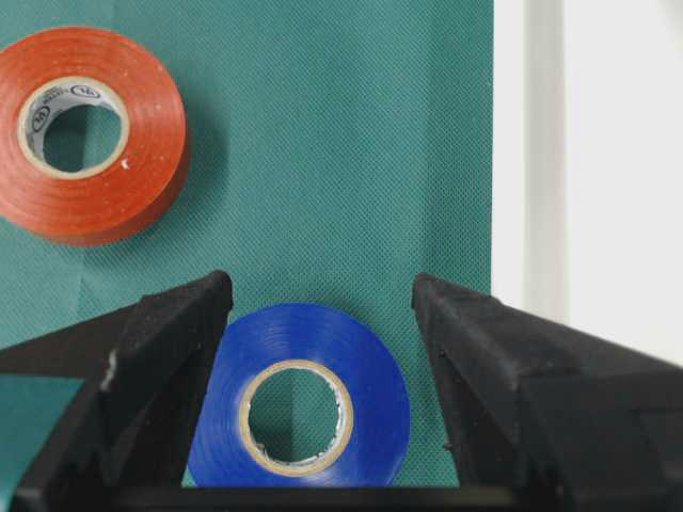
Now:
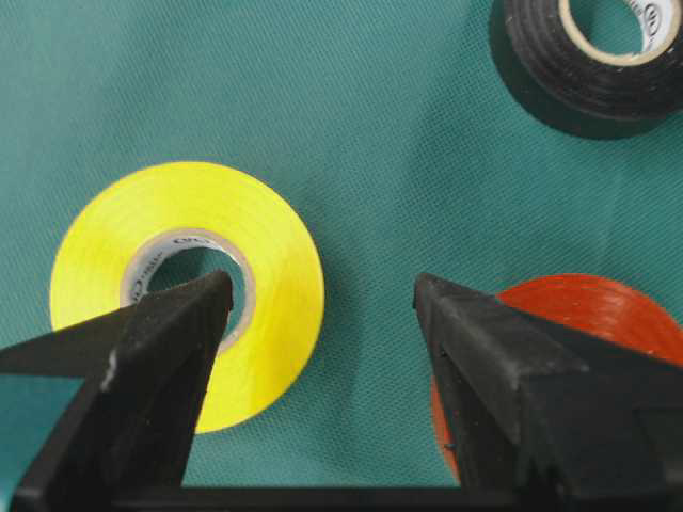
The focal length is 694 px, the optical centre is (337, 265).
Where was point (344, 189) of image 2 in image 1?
out of view
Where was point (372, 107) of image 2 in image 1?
out of view
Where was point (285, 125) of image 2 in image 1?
out of view
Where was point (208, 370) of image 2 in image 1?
on the gripper
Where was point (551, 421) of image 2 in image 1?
on the gripper
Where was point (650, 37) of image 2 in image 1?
out of view
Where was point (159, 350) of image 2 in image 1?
on the gripper
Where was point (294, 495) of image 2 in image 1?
on the gripper
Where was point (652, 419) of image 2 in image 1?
on the gripper
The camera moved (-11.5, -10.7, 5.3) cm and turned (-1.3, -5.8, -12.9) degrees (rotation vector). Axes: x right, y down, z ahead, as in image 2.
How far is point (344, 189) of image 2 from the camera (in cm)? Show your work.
Same point in image 1: out of view, so can't triangulate
Depth ≈ 21.0 cm
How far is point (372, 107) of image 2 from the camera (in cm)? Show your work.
Same point in image 1: out of view, so can't triangulate
Depth ≈ 21.4 cm
